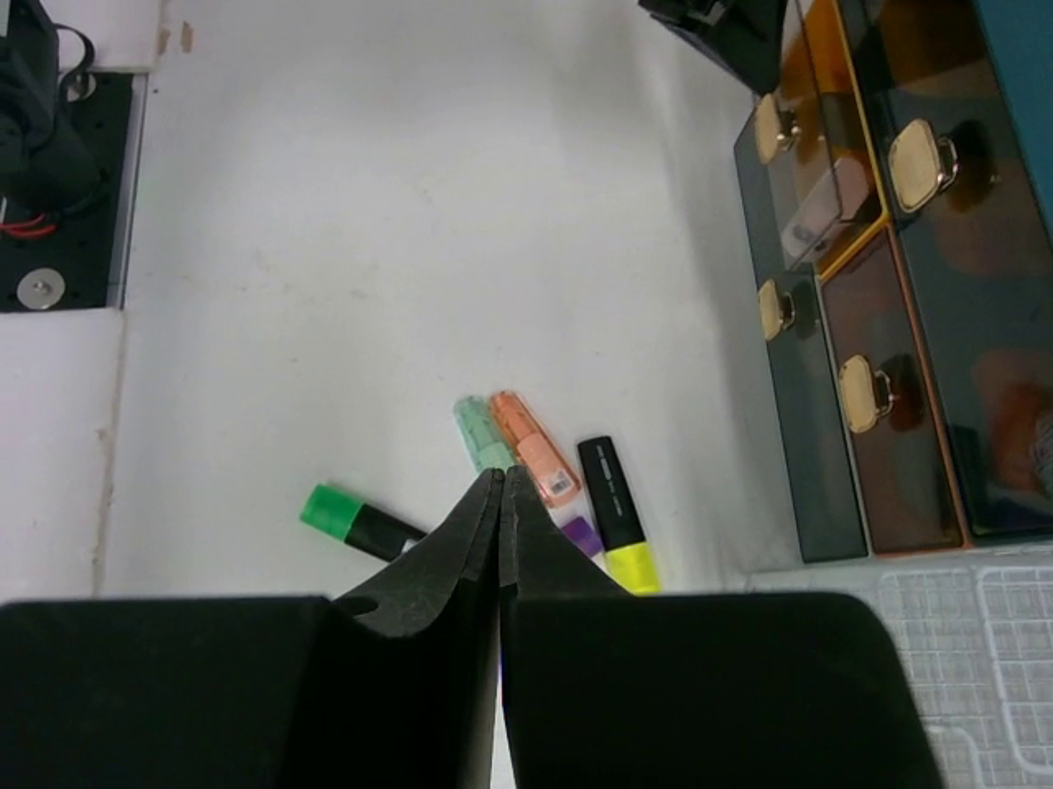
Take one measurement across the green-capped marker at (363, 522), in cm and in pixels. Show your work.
True span ≈ 2.5 cm
Edge pixels: (352, 545), (371, 507)
Apparent span = sqrt((371 - 352)^2 + (545 - 507)^2) = 42 px
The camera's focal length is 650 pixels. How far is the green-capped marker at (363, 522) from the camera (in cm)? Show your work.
Distance = focal length * true span / apparent span = 650 * 2.5 / 42 = 38.7 cm
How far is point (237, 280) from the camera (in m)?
0.45
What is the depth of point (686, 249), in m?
0.49
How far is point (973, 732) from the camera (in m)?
0.37
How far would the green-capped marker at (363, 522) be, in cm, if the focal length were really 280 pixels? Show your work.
Distance = focal length * true span / apparent span = 280 * 2.5 / 42 = 16.7 cm
